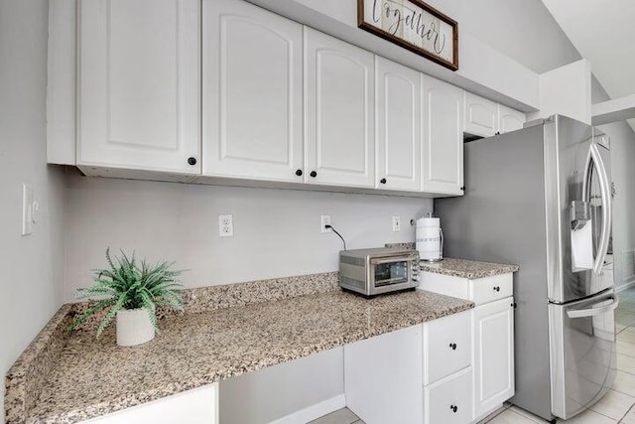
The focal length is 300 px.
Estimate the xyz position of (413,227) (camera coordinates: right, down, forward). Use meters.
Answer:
(0.73, 0.12, 2.24)

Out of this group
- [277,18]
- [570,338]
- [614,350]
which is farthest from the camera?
[614,350]

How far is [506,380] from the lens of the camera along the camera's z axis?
5.82 feet

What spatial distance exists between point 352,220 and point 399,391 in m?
0.97

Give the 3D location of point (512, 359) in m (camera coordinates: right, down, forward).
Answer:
(1.20, 0.91, 1.82)

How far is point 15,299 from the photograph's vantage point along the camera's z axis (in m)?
0.68

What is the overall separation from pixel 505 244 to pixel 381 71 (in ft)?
4.34

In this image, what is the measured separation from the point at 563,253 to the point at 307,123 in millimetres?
1594

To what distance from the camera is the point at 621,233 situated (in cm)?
487

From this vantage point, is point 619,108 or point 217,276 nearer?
point 217,276

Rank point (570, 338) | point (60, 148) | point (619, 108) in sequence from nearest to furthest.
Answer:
point (60, 148) < point (570, 338) < point (619, 108)

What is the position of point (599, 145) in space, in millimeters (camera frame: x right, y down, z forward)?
(1832, -431, 1920)

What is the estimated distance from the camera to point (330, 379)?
1.83 m

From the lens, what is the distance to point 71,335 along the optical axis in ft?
3.61

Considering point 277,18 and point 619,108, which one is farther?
point 619,108

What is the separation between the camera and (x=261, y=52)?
1272 mm

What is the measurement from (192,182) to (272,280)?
2.11ft

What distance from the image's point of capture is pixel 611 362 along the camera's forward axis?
6.55ft

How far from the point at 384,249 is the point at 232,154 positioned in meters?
1.05

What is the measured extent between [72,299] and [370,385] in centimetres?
150

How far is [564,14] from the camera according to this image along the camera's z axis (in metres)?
3.30

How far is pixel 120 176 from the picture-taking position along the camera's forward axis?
4.02ft

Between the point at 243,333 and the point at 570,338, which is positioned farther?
the point at 570,338
